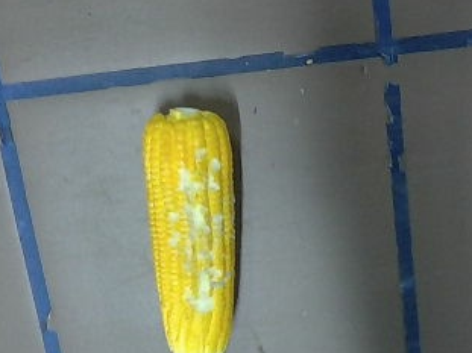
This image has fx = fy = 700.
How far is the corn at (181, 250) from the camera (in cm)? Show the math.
True span ≈ 4.8 cm
Edges: (152, 252), (234, 247)
Span in pixels = √((234 - 152)² + (252 - 247)²) = 82 px
Depth = focal length × true span / span in pixels = 700 × 4.8 / 82 = 41.0 cm
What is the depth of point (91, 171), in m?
0.441
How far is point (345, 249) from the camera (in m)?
0.460
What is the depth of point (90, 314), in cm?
46.7
